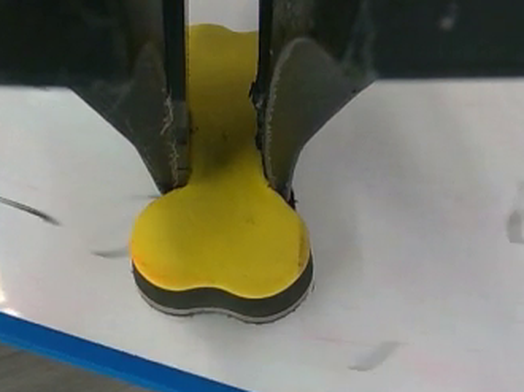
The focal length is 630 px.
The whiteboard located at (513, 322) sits 159 mm from the camera.
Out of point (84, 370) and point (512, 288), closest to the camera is point (512, 288).
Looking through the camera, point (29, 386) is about 292 mm away.
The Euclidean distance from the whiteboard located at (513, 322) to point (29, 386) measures 230 mm.
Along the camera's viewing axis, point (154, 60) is 75 mm out.
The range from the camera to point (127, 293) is 135 mm.
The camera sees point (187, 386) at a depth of 132 mm.
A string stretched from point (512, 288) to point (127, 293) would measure 98 mm.
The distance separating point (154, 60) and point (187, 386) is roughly 81 mm.
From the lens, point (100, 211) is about 141 mm away.
